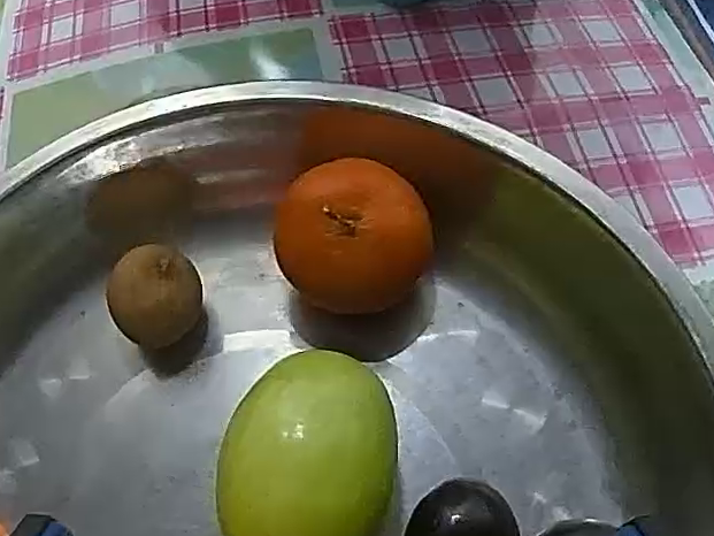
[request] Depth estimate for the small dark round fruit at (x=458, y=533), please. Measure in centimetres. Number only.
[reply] 15.0
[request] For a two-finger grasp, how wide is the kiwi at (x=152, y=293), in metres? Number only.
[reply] 0.026
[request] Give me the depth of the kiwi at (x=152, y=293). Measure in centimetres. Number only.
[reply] 17.4
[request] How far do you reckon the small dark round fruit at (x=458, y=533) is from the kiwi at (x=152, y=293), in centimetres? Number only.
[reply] 9.4
